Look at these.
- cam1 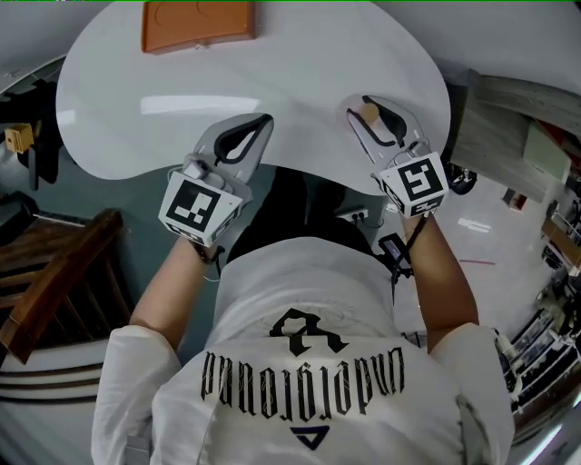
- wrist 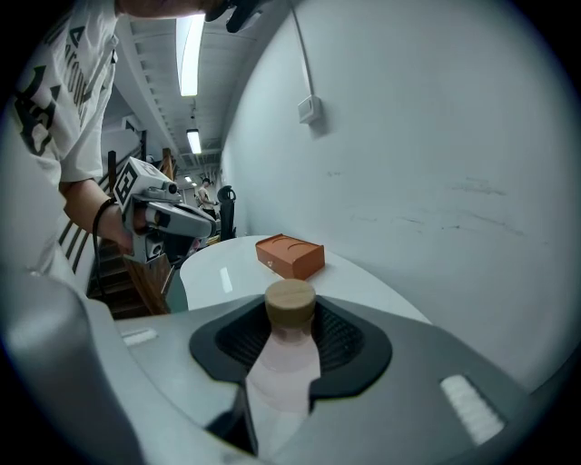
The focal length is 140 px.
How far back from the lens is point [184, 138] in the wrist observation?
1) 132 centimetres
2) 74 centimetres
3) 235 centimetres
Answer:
3)
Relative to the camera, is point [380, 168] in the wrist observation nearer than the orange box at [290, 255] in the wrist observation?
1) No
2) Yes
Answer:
2)
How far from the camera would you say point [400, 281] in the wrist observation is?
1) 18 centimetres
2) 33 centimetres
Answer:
2)
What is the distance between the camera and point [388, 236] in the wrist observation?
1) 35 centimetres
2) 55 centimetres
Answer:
1)
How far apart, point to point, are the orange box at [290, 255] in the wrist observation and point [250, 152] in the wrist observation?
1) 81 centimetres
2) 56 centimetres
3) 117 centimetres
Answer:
3)
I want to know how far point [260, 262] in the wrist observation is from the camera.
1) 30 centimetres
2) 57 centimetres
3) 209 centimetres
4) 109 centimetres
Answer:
2)
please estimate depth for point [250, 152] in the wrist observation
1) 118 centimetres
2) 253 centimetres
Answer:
1)
